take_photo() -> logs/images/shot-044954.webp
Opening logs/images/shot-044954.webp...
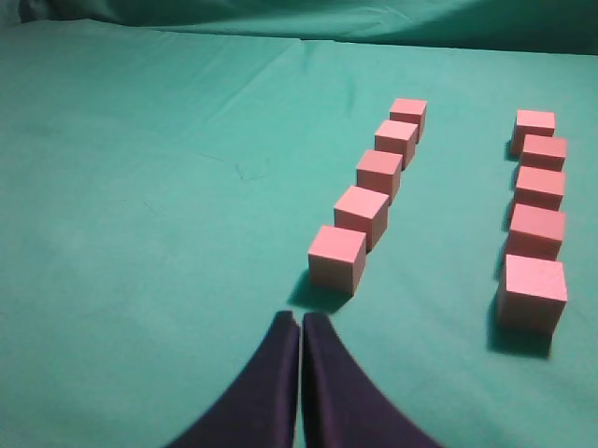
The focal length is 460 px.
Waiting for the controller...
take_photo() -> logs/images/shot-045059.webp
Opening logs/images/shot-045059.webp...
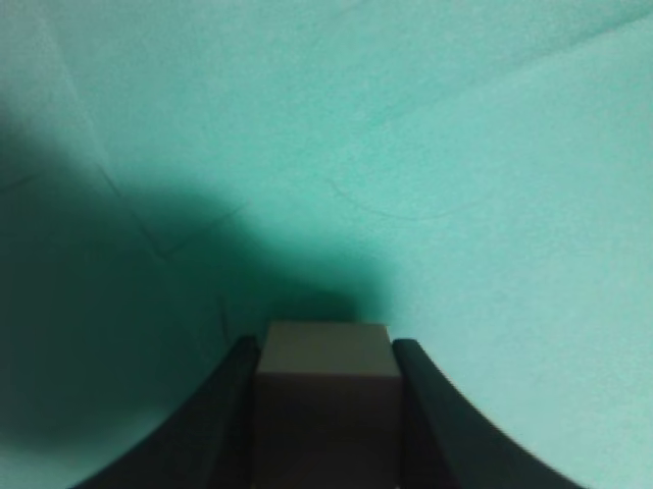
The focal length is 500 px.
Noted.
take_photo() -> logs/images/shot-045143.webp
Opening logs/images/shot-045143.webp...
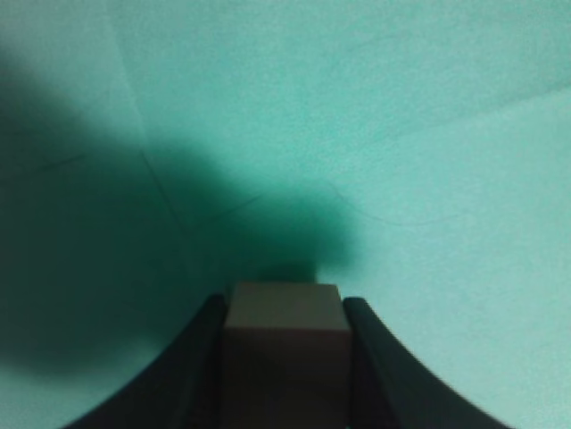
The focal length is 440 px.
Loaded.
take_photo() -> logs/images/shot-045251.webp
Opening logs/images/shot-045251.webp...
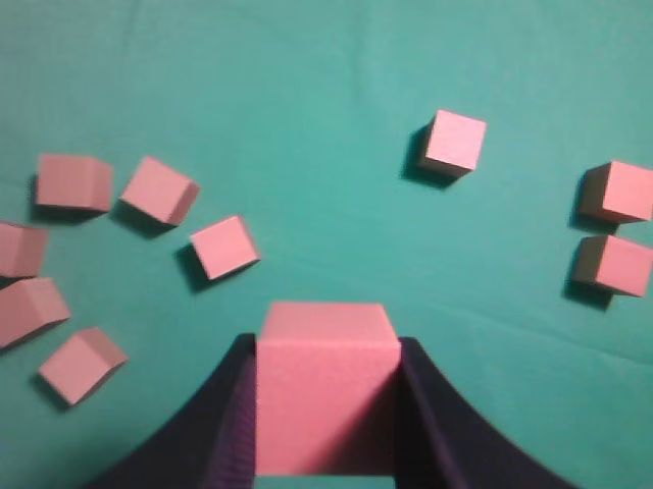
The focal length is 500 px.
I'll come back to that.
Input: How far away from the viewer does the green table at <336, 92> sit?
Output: approx. 33.0 centimeters
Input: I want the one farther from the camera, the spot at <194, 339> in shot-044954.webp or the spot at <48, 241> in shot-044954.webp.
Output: the spot at <48, 241> in shot-044954.webp
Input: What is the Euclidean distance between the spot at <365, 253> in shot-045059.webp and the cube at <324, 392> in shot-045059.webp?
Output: approx. 4.7 centimeters
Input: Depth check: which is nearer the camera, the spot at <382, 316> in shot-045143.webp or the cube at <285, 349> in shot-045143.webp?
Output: the cube at <285, 349> in shot-045143.webp
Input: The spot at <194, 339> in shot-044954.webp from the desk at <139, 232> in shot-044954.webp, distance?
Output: approx. 11.3 centimeters
